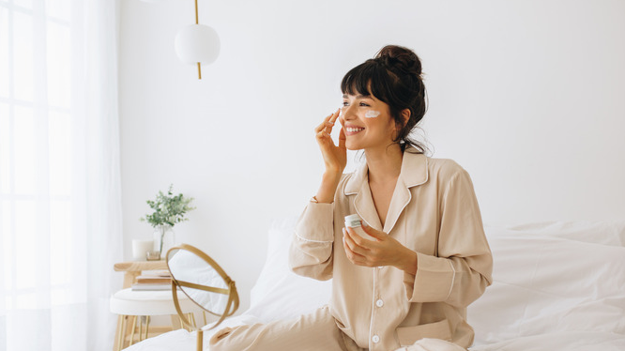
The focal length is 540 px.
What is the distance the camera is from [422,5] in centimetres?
241

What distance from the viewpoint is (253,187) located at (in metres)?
2.83

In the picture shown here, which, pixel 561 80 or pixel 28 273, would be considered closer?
pixel 561 80

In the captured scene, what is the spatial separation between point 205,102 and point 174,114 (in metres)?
0.22

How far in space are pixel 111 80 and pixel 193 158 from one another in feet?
2.04

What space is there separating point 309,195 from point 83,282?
1216 millimetres

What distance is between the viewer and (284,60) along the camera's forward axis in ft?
9.14

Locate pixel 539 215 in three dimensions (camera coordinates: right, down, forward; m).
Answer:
(0.89, 0.16, 2.09)

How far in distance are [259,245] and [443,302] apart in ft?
5.01

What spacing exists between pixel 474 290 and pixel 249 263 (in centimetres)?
166

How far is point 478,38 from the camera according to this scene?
7.42ft

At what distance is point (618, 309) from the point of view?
1.62 metres

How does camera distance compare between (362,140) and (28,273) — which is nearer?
(362,140)

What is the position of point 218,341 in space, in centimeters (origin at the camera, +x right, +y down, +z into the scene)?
(-25, 44, 144)

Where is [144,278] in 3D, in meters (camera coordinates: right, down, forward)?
(-0.72, 0.44, 2.35)

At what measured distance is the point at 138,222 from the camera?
317 cm

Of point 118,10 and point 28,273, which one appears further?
point 118,10

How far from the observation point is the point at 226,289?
97 cm

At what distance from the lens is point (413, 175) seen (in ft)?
4.94

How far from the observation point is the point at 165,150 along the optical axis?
3.12 meters

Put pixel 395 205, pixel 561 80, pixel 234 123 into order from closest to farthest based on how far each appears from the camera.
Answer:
1. pixel 395 205
2. pixel 561 80
3. pixel 234 123

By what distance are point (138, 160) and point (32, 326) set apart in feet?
3.53

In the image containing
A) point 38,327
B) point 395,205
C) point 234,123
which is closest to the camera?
point 395,205
